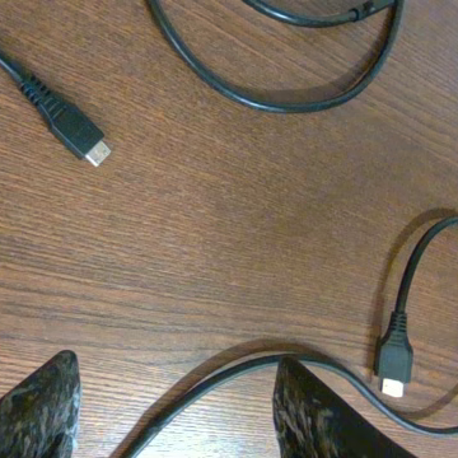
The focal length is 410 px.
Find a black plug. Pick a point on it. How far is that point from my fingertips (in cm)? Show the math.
Where the fingertips would meet: at (181, 376), depth ≈ 9.5 cm
Black plug: at (395, 351), depth ≈ 25.6 cm
Ahead = object depth - fingertip depth = 25.6 - 9.5 = 16.1 cm
Right of the fingertips ≈ 13.2 cm
Down from the fingertips ≈ 4.2 cm
Distance = √(ahead² + right² + down²) = √(16.1² + 13.2² + 4.2²) = 21.2 cm
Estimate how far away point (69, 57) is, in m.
0.180
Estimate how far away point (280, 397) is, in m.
0.090
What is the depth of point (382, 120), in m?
0.262
